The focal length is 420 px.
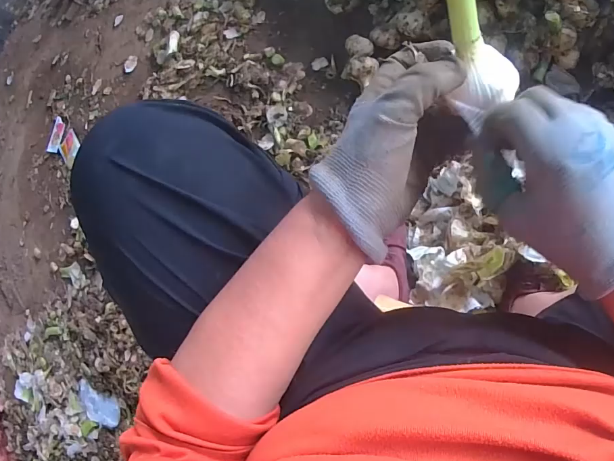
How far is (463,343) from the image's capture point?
0.234 metres

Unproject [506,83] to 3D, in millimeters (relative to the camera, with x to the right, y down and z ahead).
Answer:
(121, -101, 239)

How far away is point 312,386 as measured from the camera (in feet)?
0.873

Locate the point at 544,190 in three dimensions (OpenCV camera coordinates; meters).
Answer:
(0.124, -0.026, 0.198)

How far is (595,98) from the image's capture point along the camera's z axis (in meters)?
0.535

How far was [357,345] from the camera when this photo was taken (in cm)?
29.4

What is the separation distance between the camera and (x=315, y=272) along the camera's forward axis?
251 millimetres

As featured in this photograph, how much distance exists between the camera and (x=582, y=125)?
0.622 ft

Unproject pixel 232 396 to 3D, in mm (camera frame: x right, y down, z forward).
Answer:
(-51, 99, 245)

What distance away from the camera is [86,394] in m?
0.848

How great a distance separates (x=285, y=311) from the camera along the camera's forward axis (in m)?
0.246

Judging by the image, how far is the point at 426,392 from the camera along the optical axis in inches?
7.92
